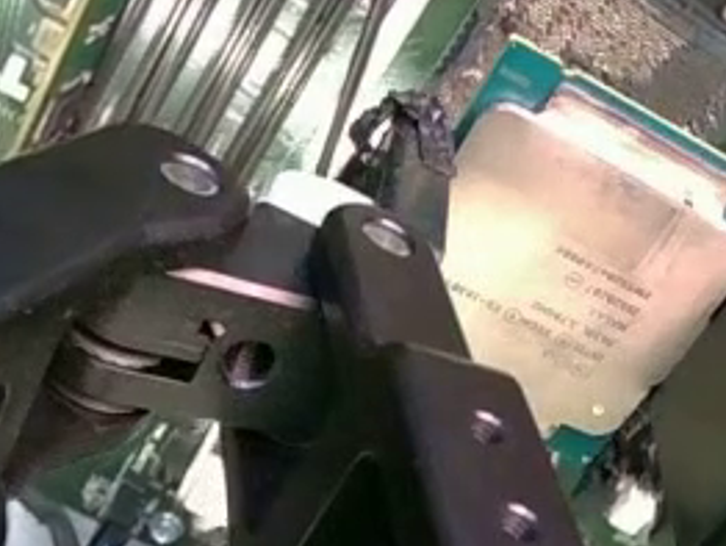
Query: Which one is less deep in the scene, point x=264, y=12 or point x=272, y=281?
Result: point x=272, y=281
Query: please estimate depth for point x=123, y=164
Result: 0.108 m
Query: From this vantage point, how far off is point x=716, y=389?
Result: 0.144 m
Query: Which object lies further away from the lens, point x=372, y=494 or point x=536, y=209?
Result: point x=536, y=209
